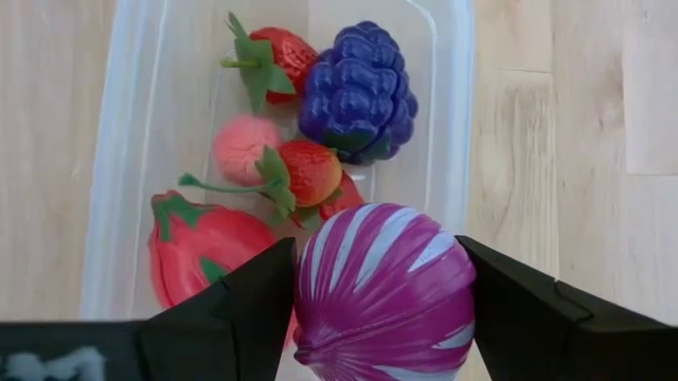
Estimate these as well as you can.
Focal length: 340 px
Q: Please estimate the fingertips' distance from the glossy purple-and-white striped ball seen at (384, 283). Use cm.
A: Around 3.0 cm to the glossy purple-and-white striped ball seen at (384, 283).
